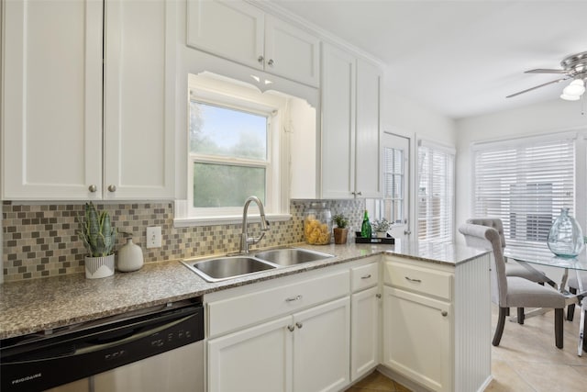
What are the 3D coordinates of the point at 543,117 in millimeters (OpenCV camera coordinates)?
(3196, -997, 3682)

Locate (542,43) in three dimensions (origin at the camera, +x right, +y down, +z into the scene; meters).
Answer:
(1.96, -1.20, 2.27)

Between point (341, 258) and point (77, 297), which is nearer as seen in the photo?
point (77, 297)

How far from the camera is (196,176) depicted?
2.00 metres

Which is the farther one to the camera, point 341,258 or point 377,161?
point 377,161

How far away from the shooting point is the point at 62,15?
1184 mm

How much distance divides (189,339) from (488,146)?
15.2 feet

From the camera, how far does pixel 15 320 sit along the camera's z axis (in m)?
0.90

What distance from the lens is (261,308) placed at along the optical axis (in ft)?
4.62

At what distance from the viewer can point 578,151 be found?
3461 mm

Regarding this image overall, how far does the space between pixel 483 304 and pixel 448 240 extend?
8.78 ft

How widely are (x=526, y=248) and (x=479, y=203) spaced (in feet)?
2.73

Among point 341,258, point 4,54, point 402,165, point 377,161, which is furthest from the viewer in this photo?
point 402,165

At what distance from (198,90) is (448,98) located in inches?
120

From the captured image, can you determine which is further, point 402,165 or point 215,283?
point 402,165

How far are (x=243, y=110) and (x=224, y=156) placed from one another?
407 millimetres

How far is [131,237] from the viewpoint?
5.07 feet

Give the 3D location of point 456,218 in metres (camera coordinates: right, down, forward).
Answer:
(2.55, 0.36, 4.51)

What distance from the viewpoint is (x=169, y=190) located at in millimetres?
1447

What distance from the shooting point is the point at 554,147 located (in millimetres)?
3646

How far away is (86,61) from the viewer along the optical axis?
4.04 ft

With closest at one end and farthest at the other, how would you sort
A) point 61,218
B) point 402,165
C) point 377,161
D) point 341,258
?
point 61,218, point 341,258, point 377,161, point 402,165

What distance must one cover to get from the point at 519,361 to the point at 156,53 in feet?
10.8
